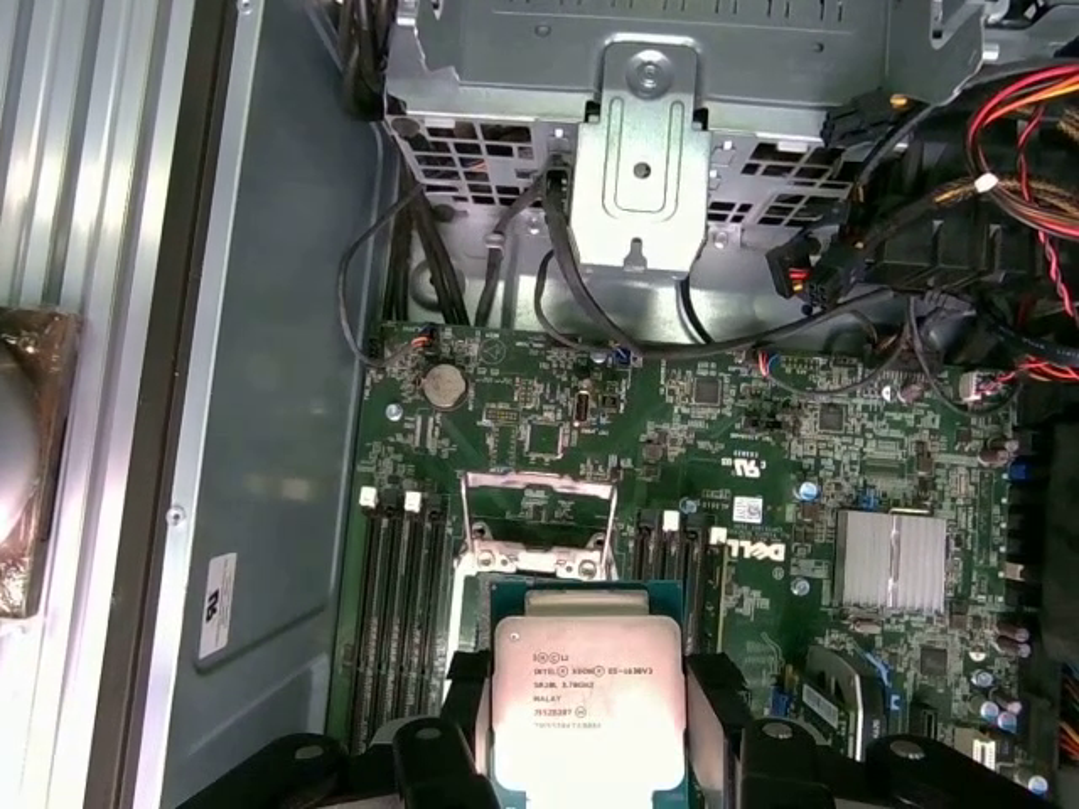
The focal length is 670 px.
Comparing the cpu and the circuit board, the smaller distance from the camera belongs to the cpu.
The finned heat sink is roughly 0.047 m across.
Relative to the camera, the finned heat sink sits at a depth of 0.294 m.
